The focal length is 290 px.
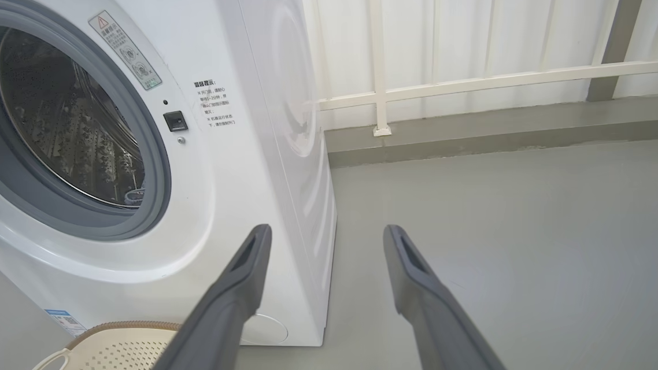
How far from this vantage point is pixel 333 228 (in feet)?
2.505

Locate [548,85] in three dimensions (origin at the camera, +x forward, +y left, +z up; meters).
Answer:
(1.105, -0.850, 0.387)

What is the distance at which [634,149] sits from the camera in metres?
0.938

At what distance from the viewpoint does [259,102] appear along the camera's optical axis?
0.300m

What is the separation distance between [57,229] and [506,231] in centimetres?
92.2

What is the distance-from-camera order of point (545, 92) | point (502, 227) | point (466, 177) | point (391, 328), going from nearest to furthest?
point (391, 328) < point (502, 227) < point (466, 177) < point (545, 92)

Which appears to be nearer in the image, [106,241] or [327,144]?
[106,241]

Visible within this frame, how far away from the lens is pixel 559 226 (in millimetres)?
699

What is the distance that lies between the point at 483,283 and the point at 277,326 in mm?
428

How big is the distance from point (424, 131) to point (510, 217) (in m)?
0.471

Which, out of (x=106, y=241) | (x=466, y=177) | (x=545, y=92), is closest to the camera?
(x=106, y=241)

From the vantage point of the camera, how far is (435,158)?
1079mm

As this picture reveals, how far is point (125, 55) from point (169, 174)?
0.463 feet

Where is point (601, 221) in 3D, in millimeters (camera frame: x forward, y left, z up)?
(689, -663, -89)

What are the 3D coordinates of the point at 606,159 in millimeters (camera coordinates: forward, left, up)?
(916, -896, 83)

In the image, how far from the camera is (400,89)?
1028 mm

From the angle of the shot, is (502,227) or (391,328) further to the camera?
(502,227)

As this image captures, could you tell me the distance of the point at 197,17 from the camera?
0.235 metres

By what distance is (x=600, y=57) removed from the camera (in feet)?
3.194

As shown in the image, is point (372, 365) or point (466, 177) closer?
point (372, 365)

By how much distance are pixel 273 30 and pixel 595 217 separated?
2.819 feet

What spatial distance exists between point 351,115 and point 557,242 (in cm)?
77.7

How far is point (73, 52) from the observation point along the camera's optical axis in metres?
0.269
